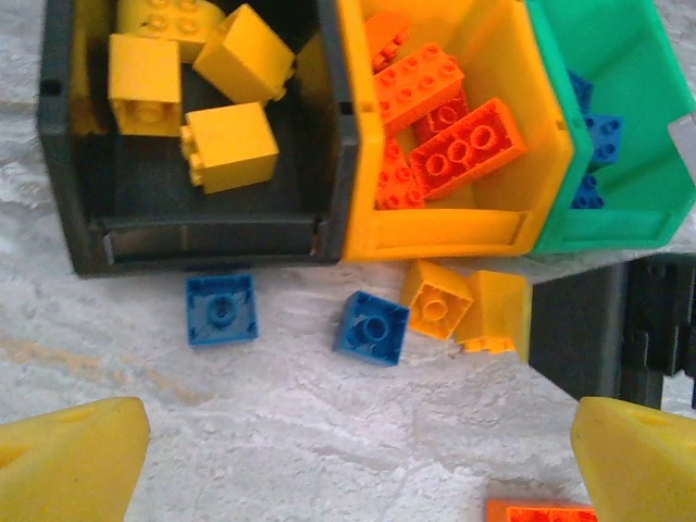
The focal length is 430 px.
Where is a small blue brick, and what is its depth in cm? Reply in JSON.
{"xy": [605, 127], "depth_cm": 28.7}
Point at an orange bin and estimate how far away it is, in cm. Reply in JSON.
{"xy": [494, 216], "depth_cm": 23.8}
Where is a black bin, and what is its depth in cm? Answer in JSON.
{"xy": [100, 196], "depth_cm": 19.0}
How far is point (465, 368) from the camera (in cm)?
25.7
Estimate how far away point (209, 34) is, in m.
0.246
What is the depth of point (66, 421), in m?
0.078
